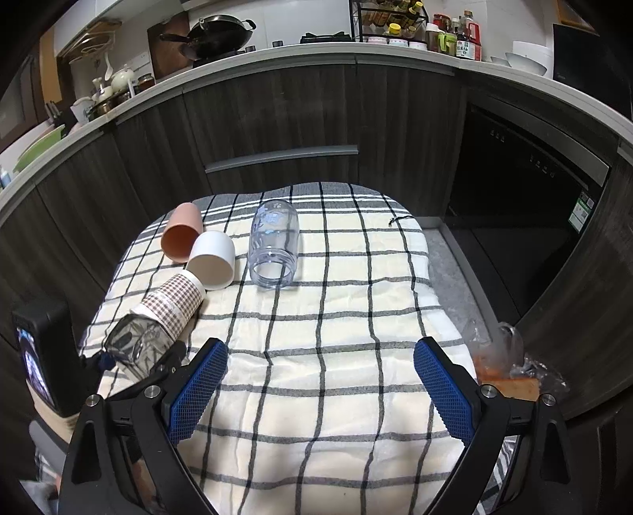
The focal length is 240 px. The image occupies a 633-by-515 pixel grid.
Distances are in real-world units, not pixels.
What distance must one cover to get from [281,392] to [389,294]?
0.173 m

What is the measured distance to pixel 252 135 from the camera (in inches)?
29.03

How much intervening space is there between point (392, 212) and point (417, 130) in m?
0.561

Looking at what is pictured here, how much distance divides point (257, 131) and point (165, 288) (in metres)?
0.695

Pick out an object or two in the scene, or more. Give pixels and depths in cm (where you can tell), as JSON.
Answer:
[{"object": "cloth", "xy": [336, 317], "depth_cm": 28.2}, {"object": "clear glass mug", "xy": [508, 345]}, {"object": "dark appliance", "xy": [534, 178]}]

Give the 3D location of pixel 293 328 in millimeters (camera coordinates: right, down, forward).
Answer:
(-31, 65, 276)

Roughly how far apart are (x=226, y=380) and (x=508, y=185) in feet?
2.607

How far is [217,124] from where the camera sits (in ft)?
2.253

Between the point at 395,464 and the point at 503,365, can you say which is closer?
the point at 395,464

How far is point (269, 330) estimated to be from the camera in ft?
0.910

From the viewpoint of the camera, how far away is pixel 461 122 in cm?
65.9

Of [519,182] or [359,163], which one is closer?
[519,182]

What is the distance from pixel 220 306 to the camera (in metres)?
0.303

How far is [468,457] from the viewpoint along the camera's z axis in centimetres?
4.1

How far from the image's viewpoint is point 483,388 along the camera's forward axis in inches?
2.60

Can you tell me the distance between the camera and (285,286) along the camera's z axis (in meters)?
0.313

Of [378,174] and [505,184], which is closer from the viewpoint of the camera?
[505,184]

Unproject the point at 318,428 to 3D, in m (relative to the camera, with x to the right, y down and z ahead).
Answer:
(-0.002, 0.148, 0.197)
